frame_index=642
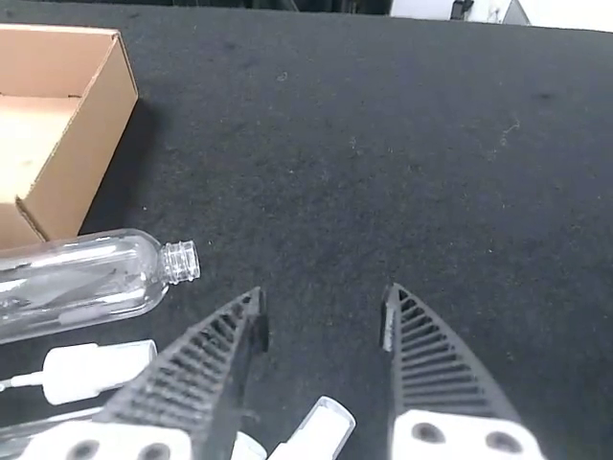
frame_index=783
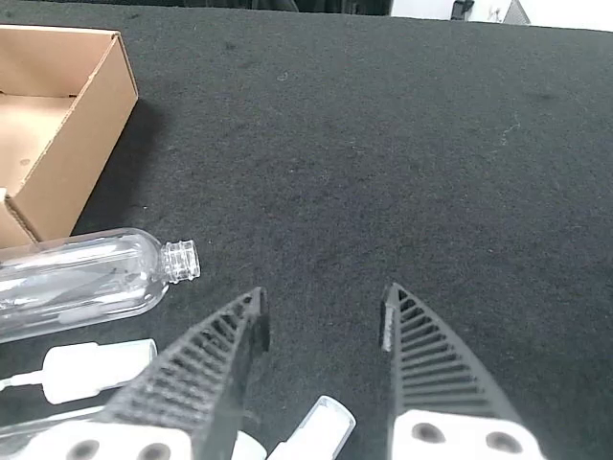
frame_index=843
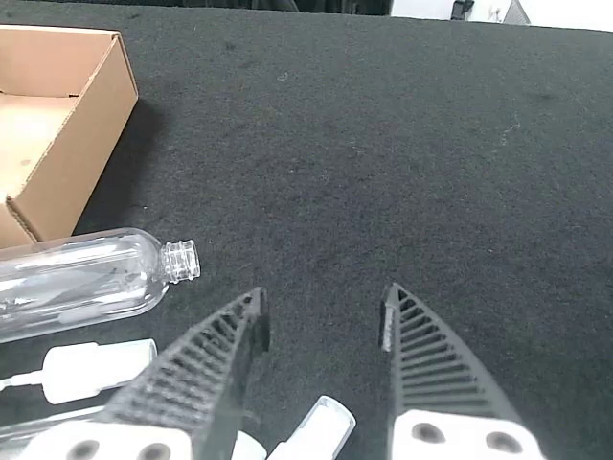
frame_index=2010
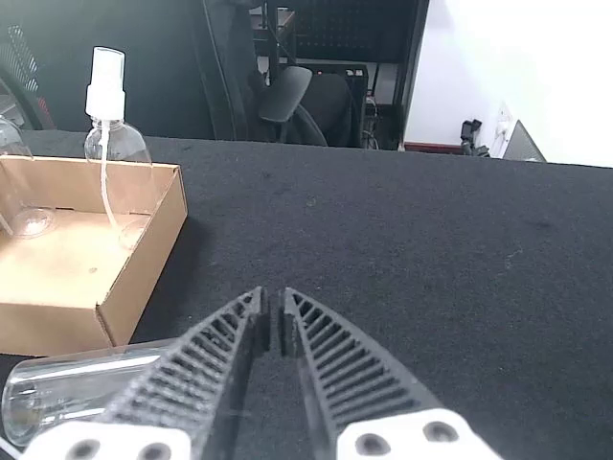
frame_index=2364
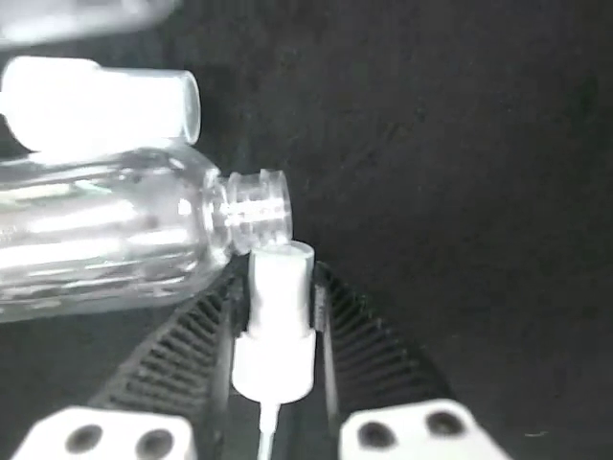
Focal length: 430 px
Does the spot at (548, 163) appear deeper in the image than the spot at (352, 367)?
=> yes
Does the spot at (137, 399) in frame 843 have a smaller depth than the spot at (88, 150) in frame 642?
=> yes
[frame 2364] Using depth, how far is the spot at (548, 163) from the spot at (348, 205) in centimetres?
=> 5.5
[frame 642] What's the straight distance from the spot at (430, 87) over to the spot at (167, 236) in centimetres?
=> 21.2
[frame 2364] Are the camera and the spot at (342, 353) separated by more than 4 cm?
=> yes
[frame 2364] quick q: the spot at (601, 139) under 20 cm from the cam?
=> yes
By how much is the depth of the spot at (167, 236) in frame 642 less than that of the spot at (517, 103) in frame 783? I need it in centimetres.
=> 6.6
